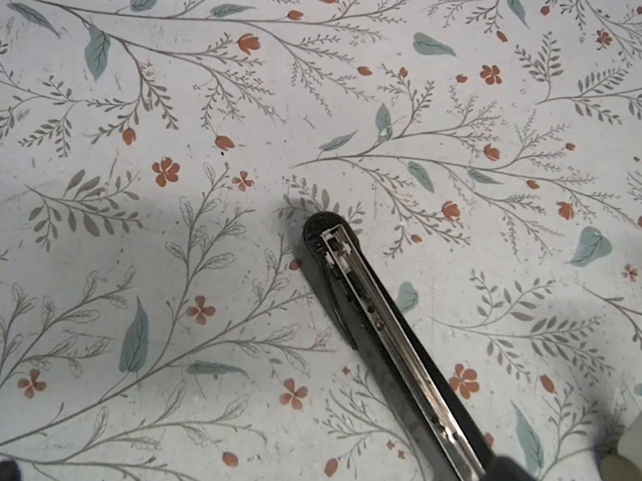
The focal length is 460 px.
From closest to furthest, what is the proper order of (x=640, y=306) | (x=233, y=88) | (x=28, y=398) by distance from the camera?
1. (x=28, y=398)
2. (x=233, y=88)
3. (x=640, y=306)

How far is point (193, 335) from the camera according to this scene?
0.237 meters

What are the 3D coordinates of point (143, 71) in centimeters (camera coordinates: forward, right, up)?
(27.8, -11.3, 10.1)

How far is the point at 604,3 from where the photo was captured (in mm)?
398

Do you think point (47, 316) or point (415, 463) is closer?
point (47, 316)

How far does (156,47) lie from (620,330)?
0.324 meters

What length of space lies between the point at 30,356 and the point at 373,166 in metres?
0.216

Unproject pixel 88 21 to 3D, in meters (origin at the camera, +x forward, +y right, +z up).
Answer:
(0.279, -0.152, 0.134)

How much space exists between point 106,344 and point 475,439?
18.3 cm

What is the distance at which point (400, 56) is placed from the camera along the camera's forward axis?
33.1cm

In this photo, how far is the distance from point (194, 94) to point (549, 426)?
267 mm

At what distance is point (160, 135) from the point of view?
0.267 metres

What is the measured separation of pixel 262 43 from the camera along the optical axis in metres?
0.306

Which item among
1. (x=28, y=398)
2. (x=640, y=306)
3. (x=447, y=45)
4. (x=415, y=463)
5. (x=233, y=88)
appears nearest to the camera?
(x=28, y=398)

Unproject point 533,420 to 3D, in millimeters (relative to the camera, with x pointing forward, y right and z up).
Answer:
(271, 110, -88)

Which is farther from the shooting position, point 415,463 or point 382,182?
point 382,182

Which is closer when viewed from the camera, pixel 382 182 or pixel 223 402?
pixel 223 402

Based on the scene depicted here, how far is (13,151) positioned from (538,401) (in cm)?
31.9

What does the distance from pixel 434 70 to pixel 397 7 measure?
0.056m

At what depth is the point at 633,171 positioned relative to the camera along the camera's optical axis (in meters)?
0.345

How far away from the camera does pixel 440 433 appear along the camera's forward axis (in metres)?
0.230

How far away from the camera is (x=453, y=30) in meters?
0.351

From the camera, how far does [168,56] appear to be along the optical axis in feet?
0.937
